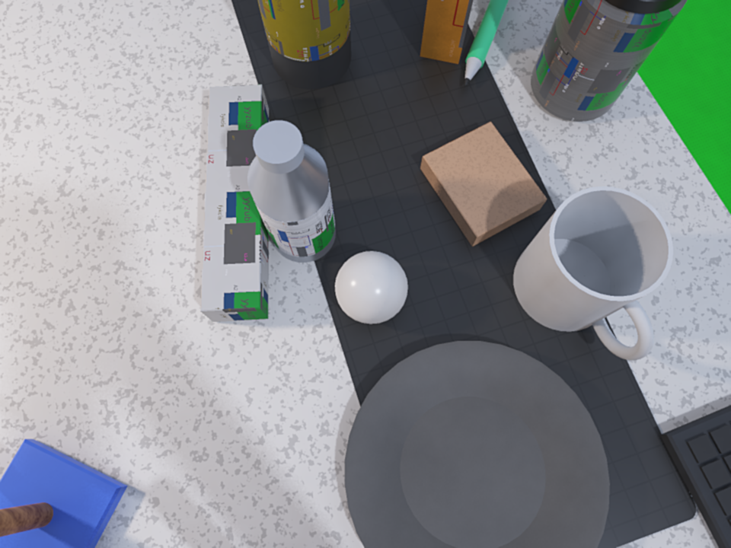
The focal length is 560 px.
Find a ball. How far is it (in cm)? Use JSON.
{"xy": [371, 287], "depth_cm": 40.7}
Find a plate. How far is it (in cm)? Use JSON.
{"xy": [475, 455], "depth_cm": 42.1}
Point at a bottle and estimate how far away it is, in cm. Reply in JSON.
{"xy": [292, 192], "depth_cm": 36.2}
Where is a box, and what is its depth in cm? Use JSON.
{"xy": [482, 183], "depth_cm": 46.9}
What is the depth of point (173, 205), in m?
0.49
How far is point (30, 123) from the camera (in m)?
0.52
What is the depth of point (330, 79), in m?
0.52
